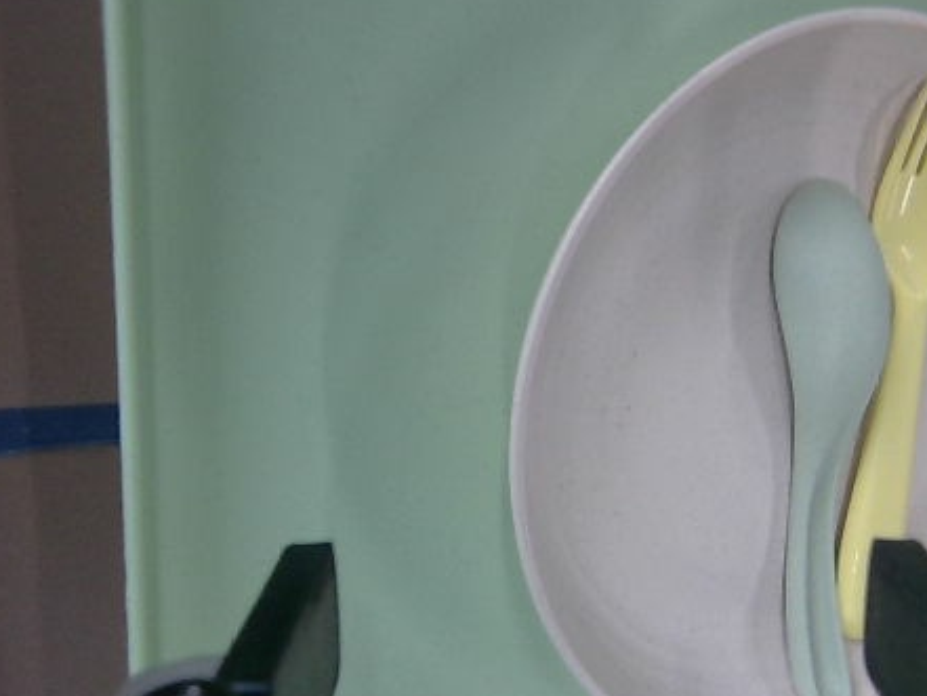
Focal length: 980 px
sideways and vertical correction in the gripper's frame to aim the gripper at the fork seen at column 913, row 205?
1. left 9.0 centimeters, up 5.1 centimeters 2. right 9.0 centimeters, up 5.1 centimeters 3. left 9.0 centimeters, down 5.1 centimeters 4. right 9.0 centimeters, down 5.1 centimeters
2
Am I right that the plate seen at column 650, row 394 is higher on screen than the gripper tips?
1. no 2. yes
2
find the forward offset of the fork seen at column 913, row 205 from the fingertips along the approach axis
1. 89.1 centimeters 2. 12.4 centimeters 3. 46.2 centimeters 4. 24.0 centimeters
2
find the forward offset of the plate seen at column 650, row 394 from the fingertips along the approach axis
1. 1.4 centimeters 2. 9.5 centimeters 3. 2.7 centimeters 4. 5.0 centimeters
2
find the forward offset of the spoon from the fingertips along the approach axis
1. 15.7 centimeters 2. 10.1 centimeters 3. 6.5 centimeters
2
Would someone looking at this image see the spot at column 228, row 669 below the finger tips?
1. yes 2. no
1
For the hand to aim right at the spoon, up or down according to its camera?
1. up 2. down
1
